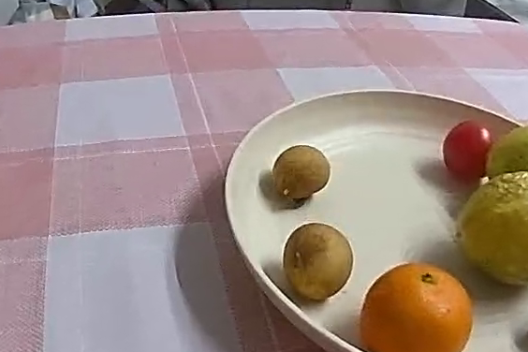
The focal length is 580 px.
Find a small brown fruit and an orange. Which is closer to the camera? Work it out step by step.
Small brown fruit: at (315, 254), depth ≈ 25.2 cm
Orange: at (415, 313), depth ≈ 21.1 cm
Compare the depths: 21.1 < 25.2
Closer to the camera: orange
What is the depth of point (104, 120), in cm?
38.6
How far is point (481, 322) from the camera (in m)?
0.249
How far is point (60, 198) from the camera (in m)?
0.320
